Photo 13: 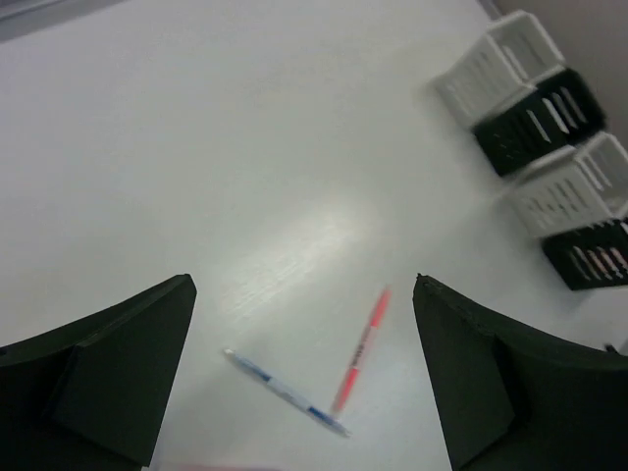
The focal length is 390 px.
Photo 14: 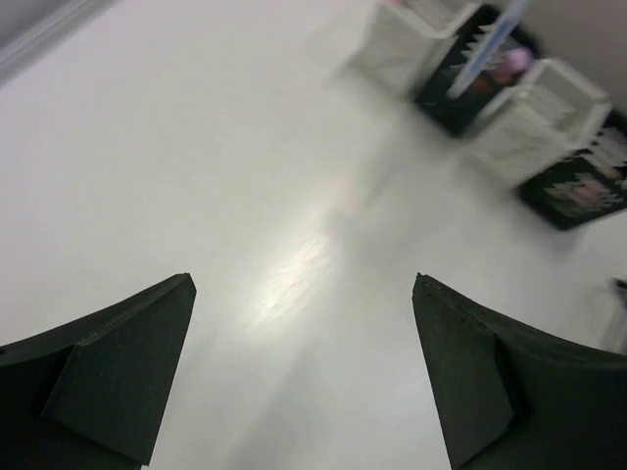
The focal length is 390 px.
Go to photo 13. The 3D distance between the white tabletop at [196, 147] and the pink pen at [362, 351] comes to 282 mm.
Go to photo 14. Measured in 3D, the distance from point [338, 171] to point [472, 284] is 197 mm.
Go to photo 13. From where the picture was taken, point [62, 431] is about 74 mm away.
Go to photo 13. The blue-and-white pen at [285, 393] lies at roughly 379 mm from the camera.
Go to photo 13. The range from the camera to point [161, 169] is 397 mm.
